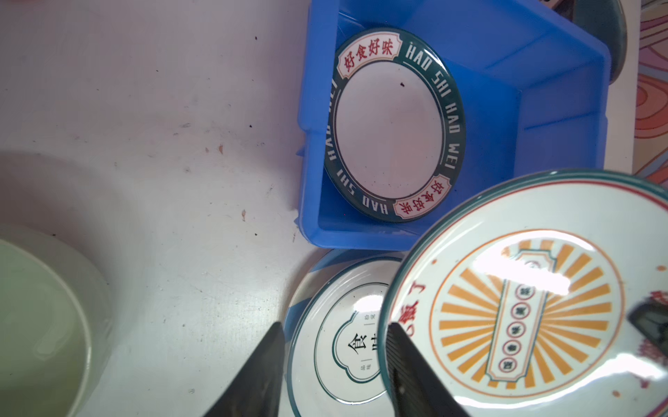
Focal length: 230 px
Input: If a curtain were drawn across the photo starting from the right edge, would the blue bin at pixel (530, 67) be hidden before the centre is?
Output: yes
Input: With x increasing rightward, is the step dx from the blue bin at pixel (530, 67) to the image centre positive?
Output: no
